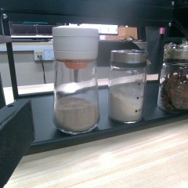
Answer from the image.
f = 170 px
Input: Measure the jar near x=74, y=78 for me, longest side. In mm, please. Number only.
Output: 143
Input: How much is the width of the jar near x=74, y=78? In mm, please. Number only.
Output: 59
